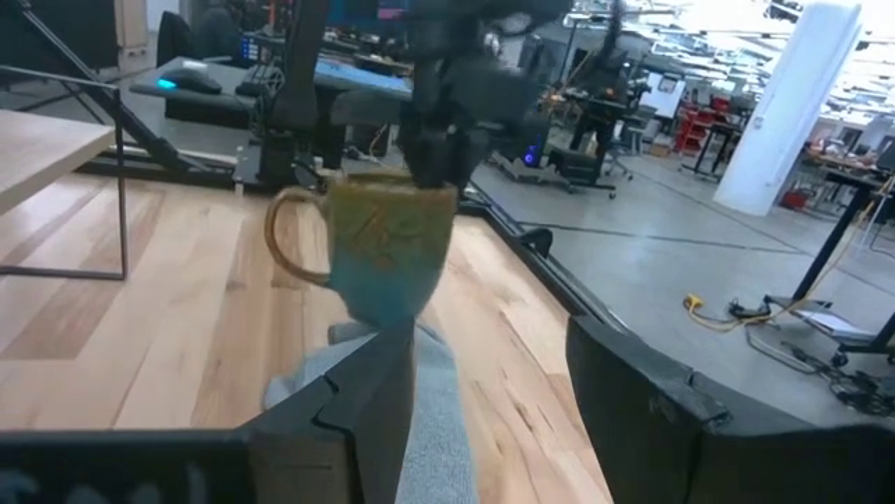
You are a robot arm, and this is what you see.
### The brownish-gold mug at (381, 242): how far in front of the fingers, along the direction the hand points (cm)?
About 21.9 cm.

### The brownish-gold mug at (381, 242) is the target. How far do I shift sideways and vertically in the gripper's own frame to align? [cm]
Left by 6.0 cm, down by 5.4 cm.

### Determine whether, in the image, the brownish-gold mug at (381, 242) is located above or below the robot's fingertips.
Above.

